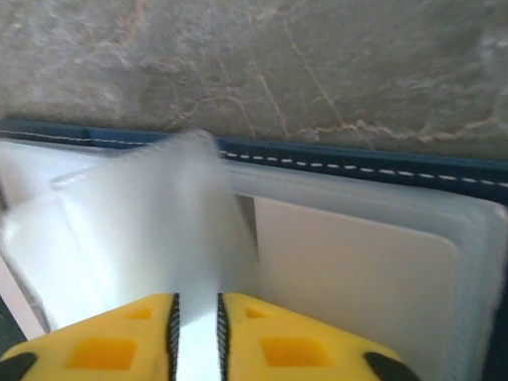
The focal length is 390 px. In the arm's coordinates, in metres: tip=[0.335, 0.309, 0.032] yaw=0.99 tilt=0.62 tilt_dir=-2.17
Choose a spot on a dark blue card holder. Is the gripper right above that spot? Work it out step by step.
Dark blue card holder: at (479, 179)
Where the gripper would land: (204, 303)
Error right in the picture ≈ 0.045 m
Error up in the picture ≈ 0.043 m
Picture right, in the arm's axes = (cos(yaw), sin(yaw)) = (cos(0.99), sin(0.99)) = (0.549, 0.836)
Picture up, in the arm's axes = (-sin(yaw), cos(yaw)) = (-0.836, 0.549)
Move = error right * picture right + error up * picture up = 0.045 * (0.549, 0.836) + 0.043 * (-0.836, 0.549) = (-0.011, 0.061) m
New position = tip + move = (0.335, 0.309) + (-0.011, 0.061) = (0.324, 0.370) m
Distance to move = sqrt((-0.011)^2 + 0.061^2) = 0.062 m
Lined up (within 0.02 m)? 0.062 >= 0.02, so no
